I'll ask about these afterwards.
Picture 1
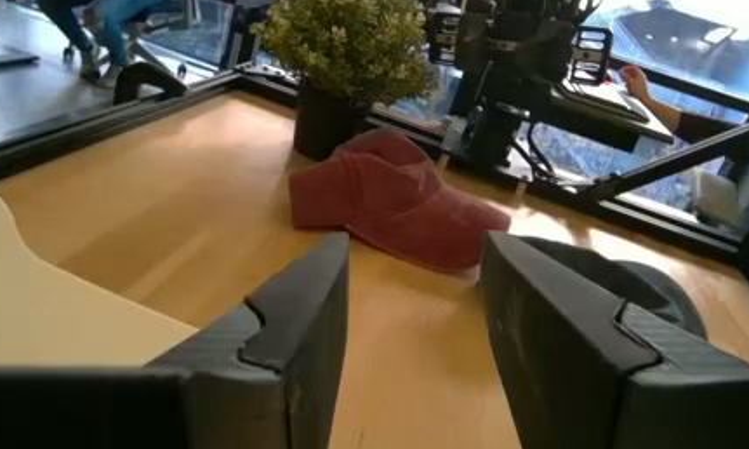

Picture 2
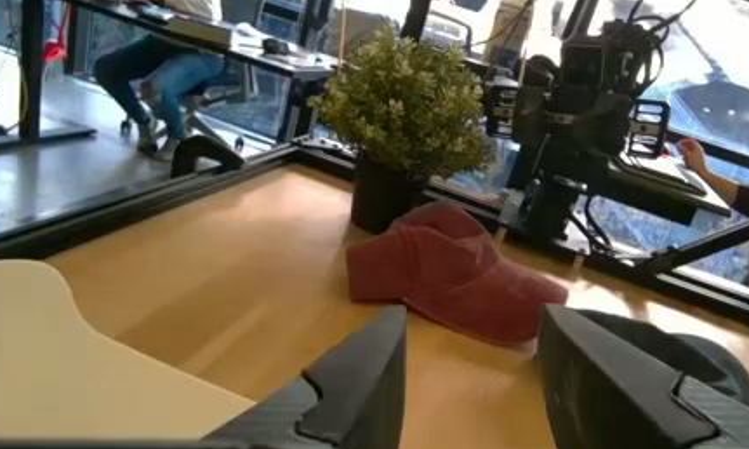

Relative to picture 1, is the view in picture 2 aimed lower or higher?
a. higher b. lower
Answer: a
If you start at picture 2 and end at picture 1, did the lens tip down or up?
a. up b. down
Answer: b
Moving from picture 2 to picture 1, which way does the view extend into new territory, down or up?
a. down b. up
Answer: a
